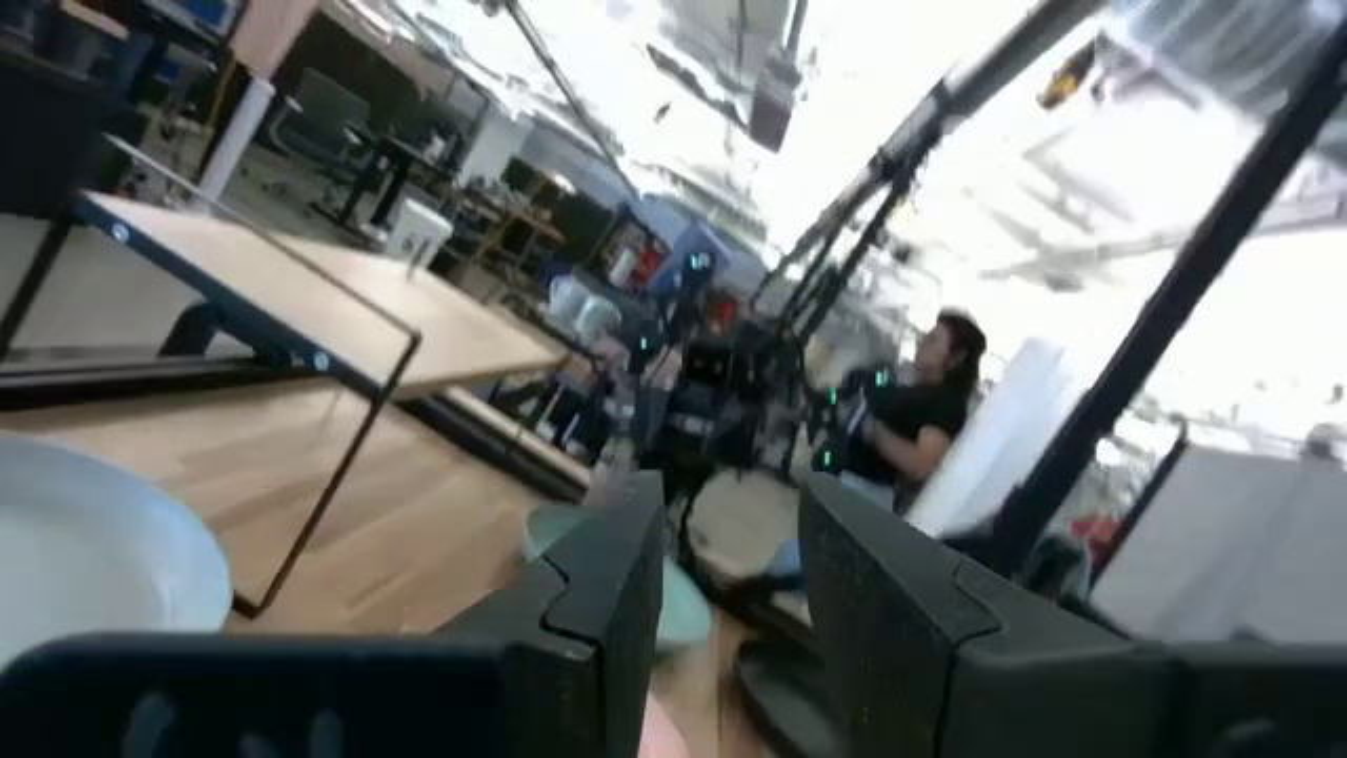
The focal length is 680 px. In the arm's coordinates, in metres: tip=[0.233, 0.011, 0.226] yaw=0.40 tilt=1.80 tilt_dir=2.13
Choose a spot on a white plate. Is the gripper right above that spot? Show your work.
White plate: pixel (114, 567)
Spot straight below the gripper: below the image
Gap right in the image: about -0.206 m
Gap up in the image: about 0.227 m
Image right, in the arm's axes = (cos(yaw), sin(yaw)) = (cos(0.40), sin(0.40)) = (0.921, 0.389)
Image up, in the arm's axes = (-sin(yaw), cos(yaw)) = (-0.389, 0.921)
Move = gap right * image right + gap up * image up = -0.206 * (0.921, 0.389) + 0.227 * (-0.389, 0.921) = (-0.278, 0.129) m
Target = tip + move = (0.233, 0.011) + (-0.278, 0.129) = (-0.045, 0.140) m
Distance to move = sqrt((-0.278)^2 + 0.129^2) = 0.306 m
Lined up (within 0.02 m)? 0.306 >= 0.02, so no
